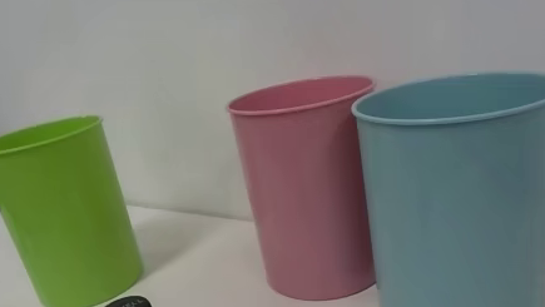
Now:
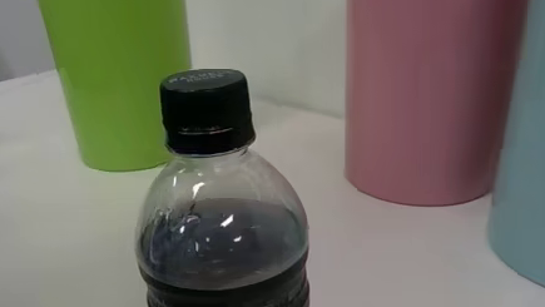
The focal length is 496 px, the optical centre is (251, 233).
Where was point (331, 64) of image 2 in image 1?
[243, 180]
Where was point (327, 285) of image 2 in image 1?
out of view
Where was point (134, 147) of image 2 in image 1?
[86, 287]
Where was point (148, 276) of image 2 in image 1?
out of view
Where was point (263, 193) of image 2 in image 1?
out of view
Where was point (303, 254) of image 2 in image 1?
out of view
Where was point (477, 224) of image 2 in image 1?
out of view
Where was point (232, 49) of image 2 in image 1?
[159, 175]
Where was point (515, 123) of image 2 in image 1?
[372, 240]
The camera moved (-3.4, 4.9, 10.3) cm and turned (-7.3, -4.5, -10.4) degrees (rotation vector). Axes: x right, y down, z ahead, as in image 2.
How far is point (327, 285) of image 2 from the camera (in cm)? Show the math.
Same point in image 1: out of view, so can't triangulate
Depth ≈ 36.2 cm
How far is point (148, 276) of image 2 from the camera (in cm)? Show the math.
Same point in image 1: out of view, so can't triangulate
Depth ≈ 18.4 cm
